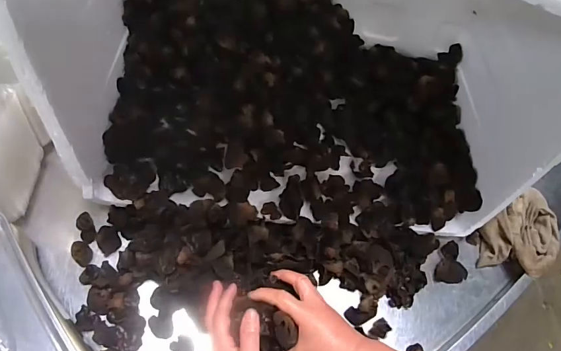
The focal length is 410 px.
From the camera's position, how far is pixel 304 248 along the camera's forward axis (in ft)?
1.745

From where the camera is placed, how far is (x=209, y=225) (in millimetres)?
512

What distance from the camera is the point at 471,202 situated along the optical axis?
53.8cm

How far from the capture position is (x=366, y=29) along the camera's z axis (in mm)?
605

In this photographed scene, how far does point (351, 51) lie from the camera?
0.625 m

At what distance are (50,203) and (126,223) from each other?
14.8 cm

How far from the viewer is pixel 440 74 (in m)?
0.611

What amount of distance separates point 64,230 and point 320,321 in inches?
15.38

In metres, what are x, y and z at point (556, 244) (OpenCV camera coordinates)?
(0.480, 0.118, 0.574)

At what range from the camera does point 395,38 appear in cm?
61.8

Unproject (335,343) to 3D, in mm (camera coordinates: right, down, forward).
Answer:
(63, 180, 410)

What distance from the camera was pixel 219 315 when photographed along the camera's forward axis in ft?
1.445

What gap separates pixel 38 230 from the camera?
526 mm

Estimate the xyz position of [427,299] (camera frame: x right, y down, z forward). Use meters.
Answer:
(0.225, 0.185, 0.565)
